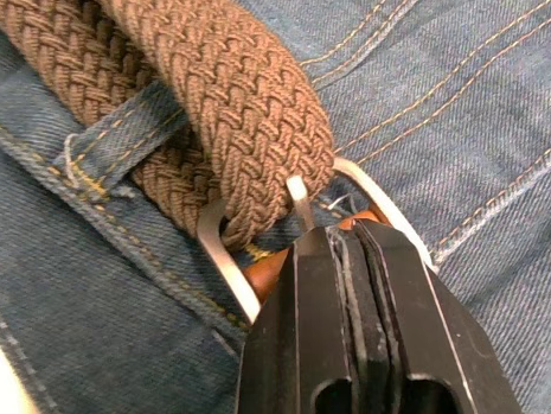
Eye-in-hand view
Q: How far is the buckle at [300, 202] from the woven strap at [217, 80] in cm? Use a full sentence.
A: The real-world distance between the buckle at [300, 202] and the woven strap at [217, 80] is approximately 3.0 cm.
Q: How far is pixel [423, 131] from pixel [127, 103] in cm? Use a full sentence.
A: The real-world distance between pixel [423, 131] and pixel [127, 103] is approximately 7.6 cm.
Q: How far is pixel [537, 293] from pixel [275, 30] in cm? Use a full sentence.
A: The real-world distance between pixel [537, 293] and pixel [275, 30] is approximately 10.8 cm.
Q: How far is pixel [450, 71] from pixel [8, 70] in cm? Use a full sentence.
A: The real-world distance between pixel [450, 71] and pixel [8, 70] is approximately 12.7 cm.
